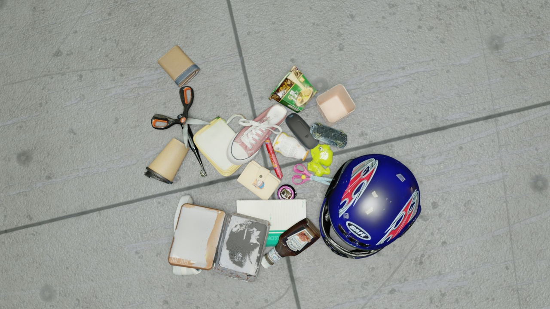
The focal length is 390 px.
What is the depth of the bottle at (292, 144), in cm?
120.2
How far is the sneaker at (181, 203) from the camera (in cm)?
119.0
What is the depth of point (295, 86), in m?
1.147
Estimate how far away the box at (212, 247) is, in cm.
113.3
